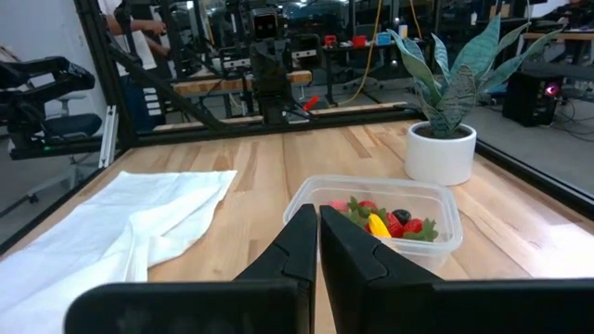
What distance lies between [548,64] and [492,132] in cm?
103.8

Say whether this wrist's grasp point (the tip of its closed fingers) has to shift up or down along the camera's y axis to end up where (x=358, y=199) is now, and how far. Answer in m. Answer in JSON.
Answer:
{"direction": "down", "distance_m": 0.025}

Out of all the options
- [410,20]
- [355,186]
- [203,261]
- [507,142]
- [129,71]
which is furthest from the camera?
[410,20]

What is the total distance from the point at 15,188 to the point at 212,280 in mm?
3072

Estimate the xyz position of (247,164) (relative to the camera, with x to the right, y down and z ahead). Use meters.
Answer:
(-0.093, -0.004, 0.589)

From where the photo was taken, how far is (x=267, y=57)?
67.2 cm

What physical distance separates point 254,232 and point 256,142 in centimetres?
34.7

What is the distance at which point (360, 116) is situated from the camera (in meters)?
0.783

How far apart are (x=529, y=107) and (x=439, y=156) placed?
11.906 feet

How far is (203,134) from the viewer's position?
0.747 m

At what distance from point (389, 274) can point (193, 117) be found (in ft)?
2.401

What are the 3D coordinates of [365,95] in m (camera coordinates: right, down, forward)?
(1.156, -1.183, 5.005)

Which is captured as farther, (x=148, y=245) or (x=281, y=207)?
(x=281, y=207)

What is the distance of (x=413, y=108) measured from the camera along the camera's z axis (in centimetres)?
79.4

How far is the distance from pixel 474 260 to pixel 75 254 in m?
0.458

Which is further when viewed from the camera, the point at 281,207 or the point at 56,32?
the point at 56,32

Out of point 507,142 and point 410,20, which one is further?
point 410,20

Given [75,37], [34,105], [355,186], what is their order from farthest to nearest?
[75,37]
[34,105]
[355,186]

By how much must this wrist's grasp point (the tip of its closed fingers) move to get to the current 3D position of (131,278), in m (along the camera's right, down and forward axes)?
(-0.180, 0.098, 0.201)

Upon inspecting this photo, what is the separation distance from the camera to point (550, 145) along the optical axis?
281.6 centimetres

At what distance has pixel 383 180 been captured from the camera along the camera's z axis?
1.251ft

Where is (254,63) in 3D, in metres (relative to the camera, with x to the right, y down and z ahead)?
(-0.091, -0.231, 0.678)

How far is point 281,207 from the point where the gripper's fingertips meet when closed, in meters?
0.334

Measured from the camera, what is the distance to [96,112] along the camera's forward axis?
9.068 feet

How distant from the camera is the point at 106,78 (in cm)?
66.5

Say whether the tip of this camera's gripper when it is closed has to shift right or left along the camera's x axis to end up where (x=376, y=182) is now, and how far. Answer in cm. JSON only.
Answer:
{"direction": "right", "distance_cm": 9.1}

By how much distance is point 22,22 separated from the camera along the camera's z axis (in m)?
2.984
